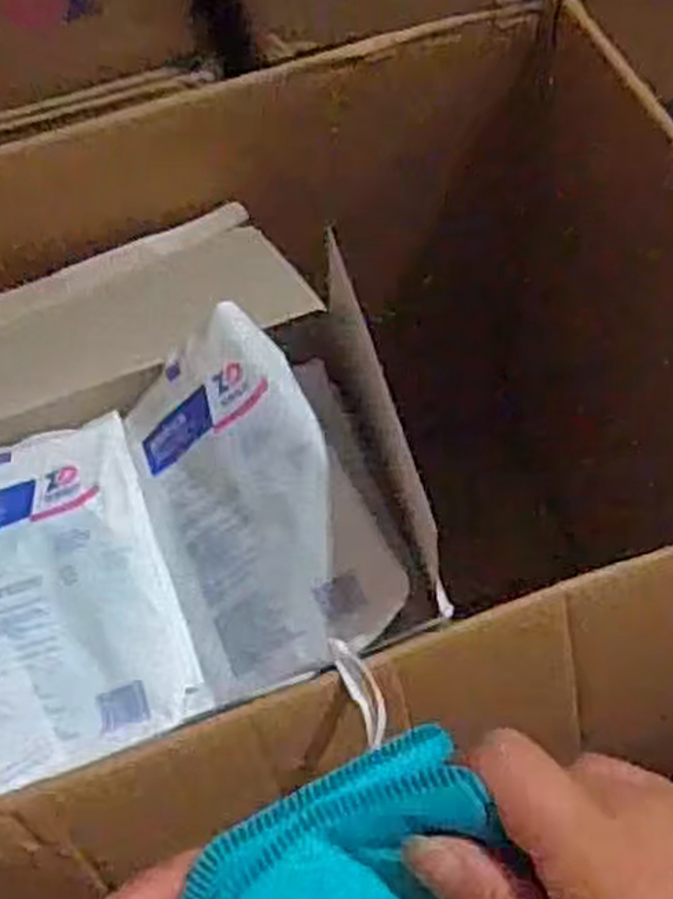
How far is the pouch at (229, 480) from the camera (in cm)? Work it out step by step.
Endpoints: (208, 317), (325, 667)
True size ≈ 19.2 cm
Size in the image = √((325 - 208)² + (667 - 317)²) = 369 px
Focal length ≈ 1000 px
Depth = focal length · true size / size in the image = 1000 · 19.2 / 369 = 52.0 cm
